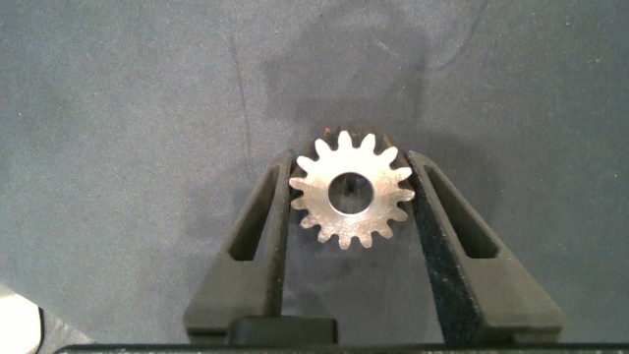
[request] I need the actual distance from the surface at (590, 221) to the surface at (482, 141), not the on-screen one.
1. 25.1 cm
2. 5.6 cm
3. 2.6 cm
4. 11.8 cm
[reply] 2. 5.6 cm
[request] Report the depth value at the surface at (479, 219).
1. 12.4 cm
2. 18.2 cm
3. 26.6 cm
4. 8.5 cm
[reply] 4. 8.5 cm
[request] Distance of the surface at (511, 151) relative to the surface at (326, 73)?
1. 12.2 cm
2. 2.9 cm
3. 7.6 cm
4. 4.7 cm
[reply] 3. 7.6 cm
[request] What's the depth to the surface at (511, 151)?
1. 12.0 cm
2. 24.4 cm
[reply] 1. 12.0 cm
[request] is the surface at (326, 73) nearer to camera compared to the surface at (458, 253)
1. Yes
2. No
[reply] 2. No
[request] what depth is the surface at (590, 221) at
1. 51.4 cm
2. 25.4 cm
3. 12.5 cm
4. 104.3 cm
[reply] 3. 12.5 cm
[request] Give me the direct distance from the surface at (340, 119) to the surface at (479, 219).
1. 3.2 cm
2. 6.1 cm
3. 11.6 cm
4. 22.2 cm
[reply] 2. 6.1 cm
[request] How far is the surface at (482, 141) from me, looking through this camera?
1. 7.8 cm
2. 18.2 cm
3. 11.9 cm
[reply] 3. 11.9 cm
